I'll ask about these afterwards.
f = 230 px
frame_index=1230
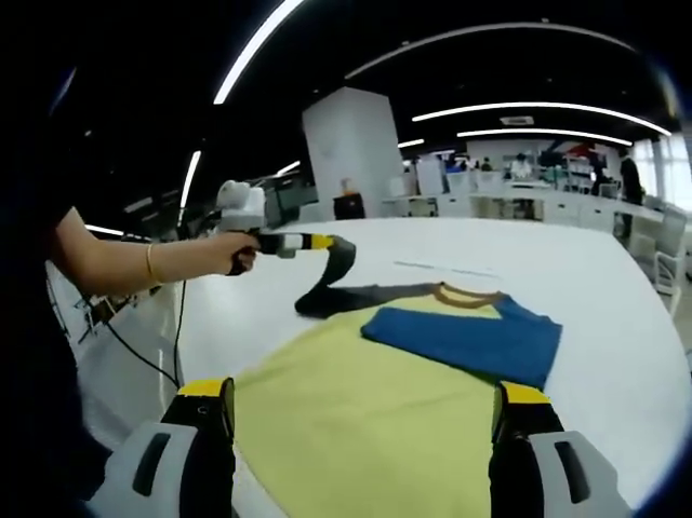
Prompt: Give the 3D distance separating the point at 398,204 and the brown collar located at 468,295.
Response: It comes to 2948 millimeters.

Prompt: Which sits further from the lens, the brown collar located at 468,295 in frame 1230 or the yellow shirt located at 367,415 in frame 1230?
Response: The brown collar, it's more distant.

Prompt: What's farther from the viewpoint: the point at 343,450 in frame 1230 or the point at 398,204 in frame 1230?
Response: I'd go with the point at 398,204 in frame 1230.

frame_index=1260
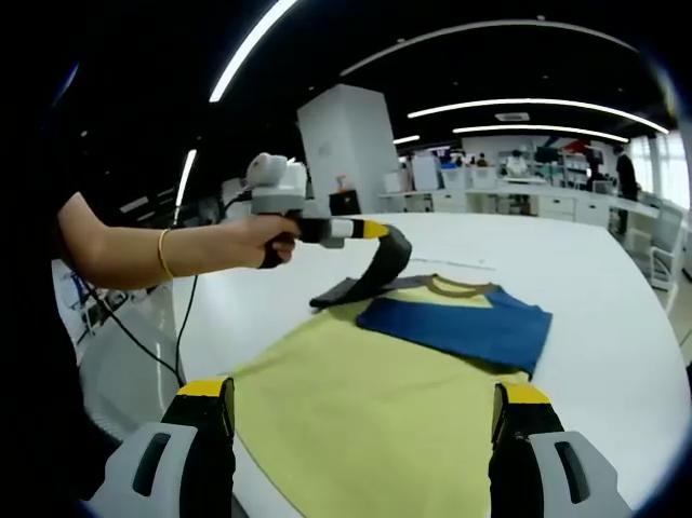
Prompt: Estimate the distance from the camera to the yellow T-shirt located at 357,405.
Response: Close to 222 millimeters.

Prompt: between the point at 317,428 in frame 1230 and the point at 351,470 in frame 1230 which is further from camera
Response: The point at 317,428 in frame 1230 is further.

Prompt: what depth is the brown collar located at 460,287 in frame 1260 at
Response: Close to 394 millimeters.

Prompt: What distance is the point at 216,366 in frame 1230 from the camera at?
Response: The point at 216,366 in frame 1230 sits about 324 millimeters away.

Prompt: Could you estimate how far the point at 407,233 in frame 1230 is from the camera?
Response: Estimated at 888 millimeters.

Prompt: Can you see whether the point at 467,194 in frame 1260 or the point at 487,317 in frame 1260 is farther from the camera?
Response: The point at 467,194 in frame 1260 is more distant.

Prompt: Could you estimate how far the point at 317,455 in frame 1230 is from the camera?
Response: 173 millimeters.

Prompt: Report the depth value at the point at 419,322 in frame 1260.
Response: Close to 326 millimeters.

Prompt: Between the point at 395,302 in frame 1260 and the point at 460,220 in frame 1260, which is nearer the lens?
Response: The point at 395,302 in frame 1260, it seems.

